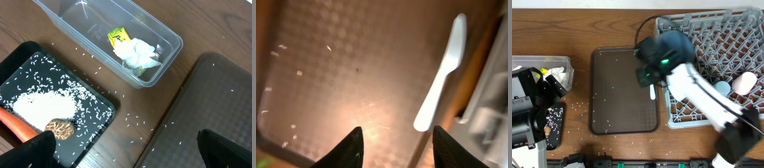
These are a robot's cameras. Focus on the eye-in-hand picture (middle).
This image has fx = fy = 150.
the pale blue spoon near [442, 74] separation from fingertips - 15 cm
